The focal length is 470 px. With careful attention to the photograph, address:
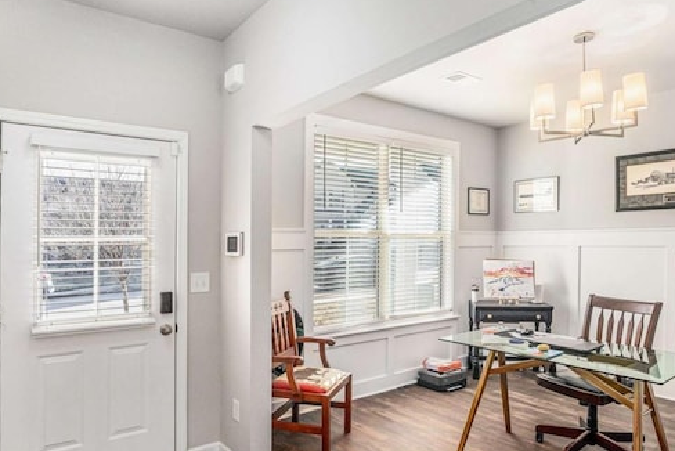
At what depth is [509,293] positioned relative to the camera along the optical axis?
4758 millimetres

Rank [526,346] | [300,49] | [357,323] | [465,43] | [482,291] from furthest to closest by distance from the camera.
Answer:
[482,291] > [357,323] > [526,346] > [300,49] > [465,43]

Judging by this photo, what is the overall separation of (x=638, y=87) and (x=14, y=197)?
3524 millimetres

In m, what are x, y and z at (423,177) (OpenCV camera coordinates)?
(0.88, -0.48, 4.78)

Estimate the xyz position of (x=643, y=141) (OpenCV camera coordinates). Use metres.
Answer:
(2.83, -0.76, 4.34)

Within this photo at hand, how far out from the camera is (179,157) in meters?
2.93

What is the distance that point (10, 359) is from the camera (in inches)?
94.4

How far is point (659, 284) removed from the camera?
4.20 m

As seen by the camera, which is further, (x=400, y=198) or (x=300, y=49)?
(x=400, y=198)

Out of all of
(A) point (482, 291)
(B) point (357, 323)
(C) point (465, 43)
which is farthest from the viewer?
(A) point (482, 291)

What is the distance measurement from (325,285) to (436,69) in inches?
76.1

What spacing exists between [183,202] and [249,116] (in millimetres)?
678

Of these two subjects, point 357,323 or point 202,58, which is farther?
point 357,323

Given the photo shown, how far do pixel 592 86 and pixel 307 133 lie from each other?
2023 mm

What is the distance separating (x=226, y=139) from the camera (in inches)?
120

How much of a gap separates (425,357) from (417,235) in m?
1.23

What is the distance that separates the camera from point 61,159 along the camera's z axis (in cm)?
257

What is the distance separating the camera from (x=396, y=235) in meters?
4.50

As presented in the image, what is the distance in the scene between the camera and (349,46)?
6.73 ft

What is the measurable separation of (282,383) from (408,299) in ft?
6.46

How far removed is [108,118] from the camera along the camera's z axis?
107 inches

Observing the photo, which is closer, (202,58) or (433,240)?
(202,58)

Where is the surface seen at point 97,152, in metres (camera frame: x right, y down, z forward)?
(-1.35, -0.40, 2.66)
